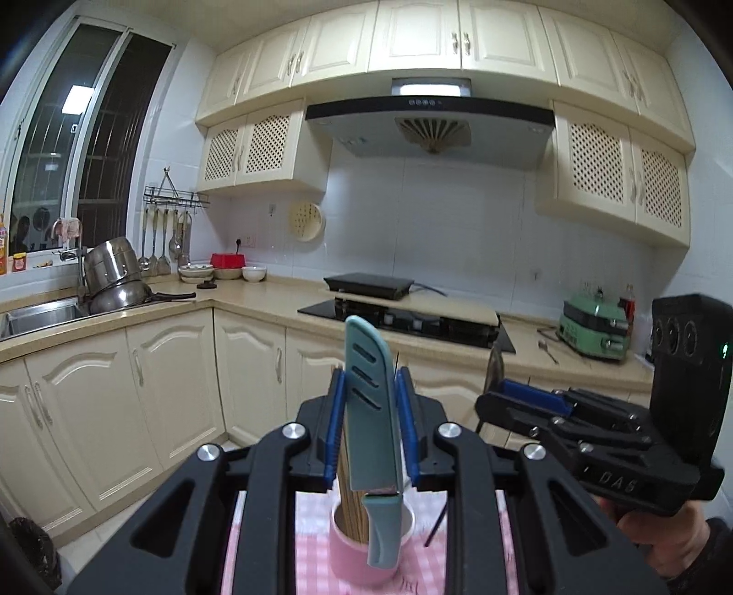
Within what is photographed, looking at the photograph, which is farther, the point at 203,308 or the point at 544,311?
the point at 544,311

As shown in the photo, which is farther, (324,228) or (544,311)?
(324,228)

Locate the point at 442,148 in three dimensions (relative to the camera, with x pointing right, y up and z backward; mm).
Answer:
(310, 667, -1028)

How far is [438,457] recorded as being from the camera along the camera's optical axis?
71mm

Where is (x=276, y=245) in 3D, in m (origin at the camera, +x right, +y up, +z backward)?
(-0.557, 0.369, -1.605)

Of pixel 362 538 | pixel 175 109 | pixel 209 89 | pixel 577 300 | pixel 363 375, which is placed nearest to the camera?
pixel 363 375

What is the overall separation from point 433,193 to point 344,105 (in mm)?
614

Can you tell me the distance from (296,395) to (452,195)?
1.116 meters

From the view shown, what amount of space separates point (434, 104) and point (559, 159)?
1.660 feet

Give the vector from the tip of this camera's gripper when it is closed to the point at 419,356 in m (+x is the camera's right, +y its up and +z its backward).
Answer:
(0.149, -0.112, -0.680)

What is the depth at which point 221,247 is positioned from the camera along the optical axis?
1.703 metres

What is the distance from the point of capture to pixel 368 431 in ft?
0.357

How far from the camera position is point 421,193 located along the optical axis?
4.192 feet

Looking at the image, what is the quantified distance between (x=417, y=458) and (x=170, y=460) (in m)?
1.351

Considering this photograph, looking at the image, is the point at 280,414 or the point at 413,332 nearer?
the point at 413,332

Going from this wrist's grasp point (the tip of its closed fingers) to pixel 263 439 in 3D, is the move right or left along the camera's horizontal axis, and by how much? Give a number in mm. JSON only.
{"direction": "left", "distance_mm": 31}

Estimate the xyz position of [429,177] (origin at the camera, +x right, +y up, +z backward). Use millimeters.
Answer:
(291, 629, -1250)

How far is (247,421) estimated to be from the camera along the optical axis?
1.155m

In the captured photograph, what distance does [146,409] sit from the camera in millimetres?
776

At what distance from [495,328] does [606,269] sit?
2.354 ft

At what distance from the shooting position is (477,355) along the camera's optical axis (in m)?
0.756

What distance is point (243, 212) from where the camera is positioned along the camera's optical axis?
165.6 centimetres

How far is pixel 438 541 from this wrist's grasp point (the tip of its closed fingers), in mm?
318

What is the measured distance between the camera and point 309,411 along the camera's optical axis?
9.2cm

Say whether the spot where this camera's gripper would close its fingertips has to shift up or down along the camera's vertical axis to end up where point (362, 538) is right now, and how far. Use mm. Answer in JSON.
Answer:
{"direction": "down", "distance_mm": 200}

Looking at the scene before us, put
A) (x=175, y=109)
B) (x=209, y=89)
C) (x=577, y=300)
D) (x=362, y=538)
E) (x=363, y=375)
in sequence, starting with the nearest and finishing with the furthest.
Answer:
(x=363, y=375)
(x=362, y=538)
(x=577, y=300)
(x=175, y=109)
(x=209, y=89)

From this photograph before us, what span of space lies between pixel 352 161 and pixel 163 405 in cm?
147.4
